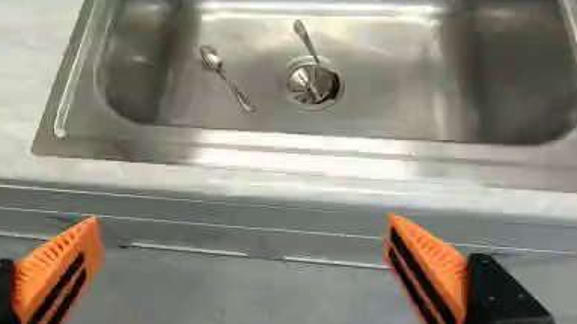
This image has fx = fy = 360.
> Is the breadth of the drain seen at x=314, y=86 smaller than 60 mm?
No.
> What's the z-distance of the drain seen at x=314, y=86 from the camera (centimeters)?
I'd estimate 64.0 cm.
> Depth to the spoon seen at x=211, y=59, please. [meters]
The spoon seen at x=211, y=59 sits about 0.661 m away.
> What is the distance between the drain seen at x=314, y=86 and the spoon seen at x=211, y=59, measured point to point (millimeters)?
Close to 192 mm.
